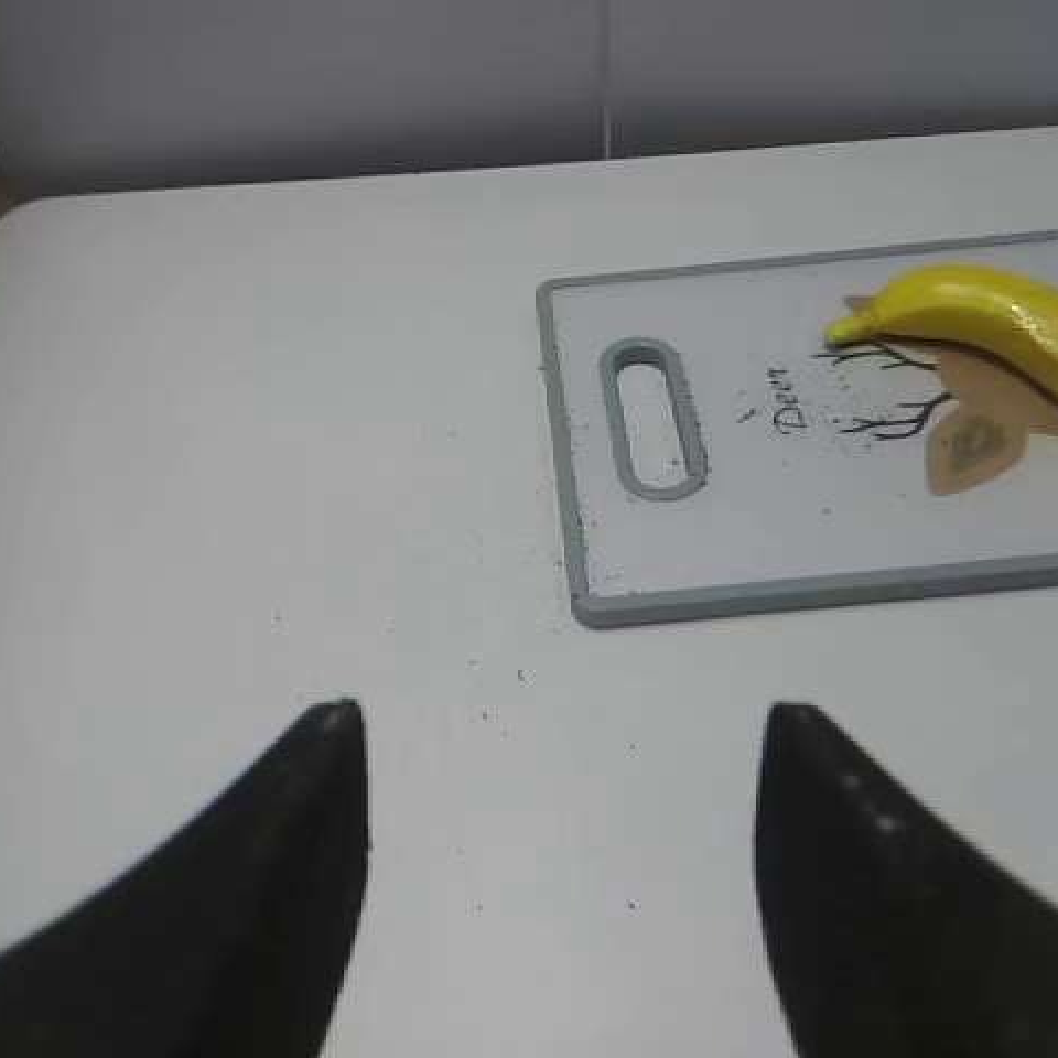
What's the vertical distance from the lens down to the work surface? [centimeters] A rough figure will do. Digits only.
36
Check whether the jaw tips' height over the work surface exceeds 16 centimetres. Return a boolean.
True
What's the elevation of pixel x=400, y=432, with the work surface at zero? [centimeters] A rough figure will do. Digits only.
0
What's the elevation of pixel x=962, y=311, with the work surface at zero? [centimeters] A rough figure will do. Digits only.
3
